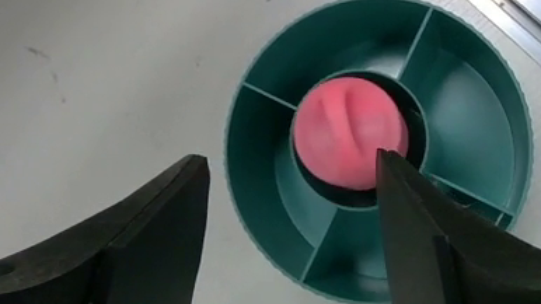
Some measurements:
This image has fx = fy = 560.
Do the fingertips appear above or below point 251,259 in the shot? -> In the shot, the fingertips are above point 251,259.
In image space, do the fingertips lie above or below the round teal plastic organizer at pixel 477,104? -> The fingertips appear below the round teal plastic organizer at pixel 477,104 in the camera image.
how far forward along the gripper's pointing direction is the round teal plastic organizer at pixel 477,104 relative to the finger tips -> Approximately 12 cm.
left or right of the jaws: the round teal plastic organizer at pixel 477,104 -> Pretty sure it's right.
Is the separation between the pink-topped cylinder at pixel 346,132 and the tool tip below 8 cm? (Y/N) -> Y
